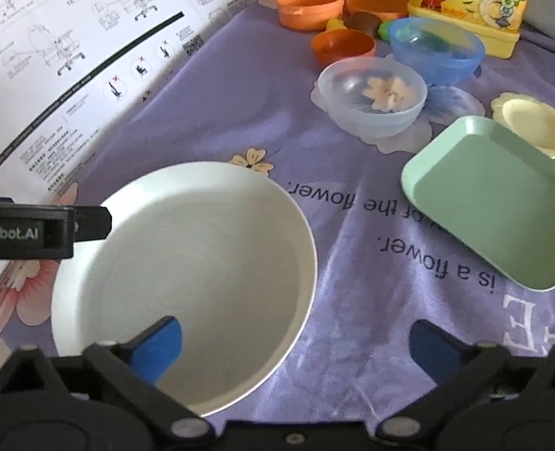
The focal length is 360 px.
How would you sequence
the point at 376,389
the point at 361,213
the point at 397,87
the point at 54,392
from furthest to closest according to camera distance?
the point at 397,87, the point at 361,213, the point at 376,389, the point at 54,392

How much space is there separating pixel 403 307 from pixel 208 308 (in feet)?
0.393

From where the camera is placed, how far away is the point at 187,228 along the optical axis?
0.825ft

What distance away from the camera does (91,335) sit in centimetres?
21.4

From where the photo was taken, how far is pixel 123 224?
0.262 meters

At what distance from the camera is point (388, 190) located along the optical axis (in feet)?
0.836

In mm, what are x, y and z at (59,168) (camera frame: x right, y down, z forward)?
(-240, -64, 341)

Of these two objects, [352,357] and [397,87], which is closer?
[352,357]

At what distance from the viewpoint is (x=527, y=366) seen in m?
0.069

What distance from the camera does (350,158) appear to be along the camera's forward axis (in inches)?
11.00

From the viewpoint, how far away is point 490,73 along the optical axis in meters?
0.337

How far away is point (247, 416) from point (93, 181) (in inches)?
10.15

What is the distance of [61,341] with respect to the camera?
20.1cm

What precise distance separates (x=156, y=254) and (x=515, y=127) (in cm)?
33.6

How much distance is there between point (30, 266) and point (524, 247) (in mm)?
410

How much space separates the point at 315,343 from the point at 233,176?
130 mm

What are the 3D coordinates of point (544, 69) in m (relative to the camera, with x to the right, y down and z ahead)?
(0.343, -0.208, 0.340)

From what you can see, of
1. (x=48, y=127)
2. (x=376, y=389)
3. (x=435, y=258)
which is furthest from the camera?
(x=48, y=127)

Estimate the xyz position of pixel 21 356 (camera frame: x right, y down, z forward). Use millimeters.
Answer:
(-65, 32, 69)

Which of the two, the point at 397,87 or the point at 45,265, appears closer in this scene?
the point at 45,265

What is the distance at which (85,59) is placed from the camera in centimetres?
35.9

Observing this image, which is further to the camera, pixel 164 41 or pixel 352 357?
pixel 164 41

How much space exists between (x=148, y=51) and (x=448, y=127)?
376 mm
